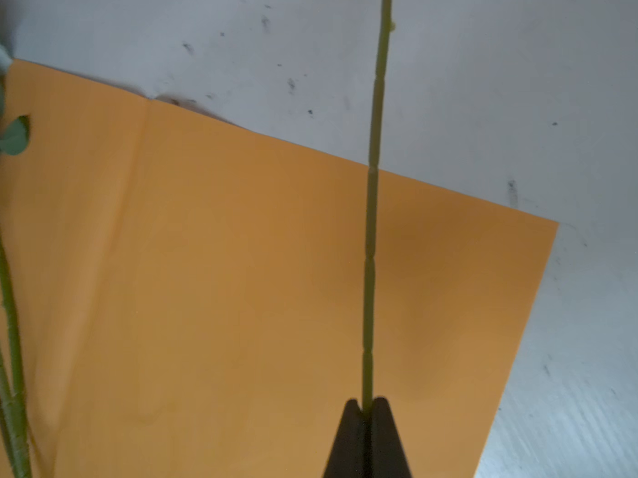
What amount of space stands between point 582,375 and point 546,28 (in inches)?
6.16

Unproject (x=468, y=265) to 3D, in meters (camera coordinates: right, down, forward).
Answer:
(0.076, 0.013, 0.145)

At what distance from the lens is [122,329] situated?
0.242 meters

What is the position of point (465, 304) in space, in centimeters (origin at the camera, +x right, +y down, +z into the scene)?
(7.4, 3.1, 14.4)

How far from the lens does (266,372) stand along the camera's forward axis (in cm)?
19.0

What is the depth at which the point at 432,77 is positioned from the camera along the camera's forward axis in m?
0.159

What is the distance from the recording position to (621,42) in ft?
0.399

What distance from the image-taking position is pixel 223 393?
0.202 meters

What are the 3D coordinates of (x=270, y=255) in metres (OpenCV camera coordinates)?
(-0.028, 0.009, 0.194)

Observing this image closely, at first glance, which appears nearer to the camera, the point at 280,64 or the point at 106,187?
the point at 280,64

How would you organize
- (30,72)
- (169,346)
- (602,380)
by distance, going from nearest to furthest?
(602,380)
(169,346)
(30,72)

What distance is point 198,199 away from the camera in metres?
0.220

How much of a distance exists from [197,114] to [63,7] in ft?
0.602

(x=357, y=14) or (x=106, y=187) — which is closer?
(x=357, y=14)

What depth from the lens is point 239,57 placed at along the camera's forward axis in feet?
0.706

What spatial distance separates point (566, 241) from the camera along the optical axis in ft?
0.416

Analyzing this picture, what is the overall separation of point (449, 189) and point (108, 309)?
0.819ft

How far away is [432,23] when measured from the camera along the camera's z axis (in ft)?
0.528

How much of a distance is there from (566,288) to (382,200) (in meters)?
0.097

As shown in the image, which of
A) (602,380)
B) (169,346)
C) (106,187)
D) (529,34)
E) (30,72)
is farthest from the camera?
(30,72)

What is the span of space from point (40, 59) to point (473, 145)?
36.7 cm

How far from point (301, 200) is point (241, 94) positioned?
82 mm

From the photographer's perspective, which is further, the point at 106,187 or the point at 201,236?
the point at 106,187
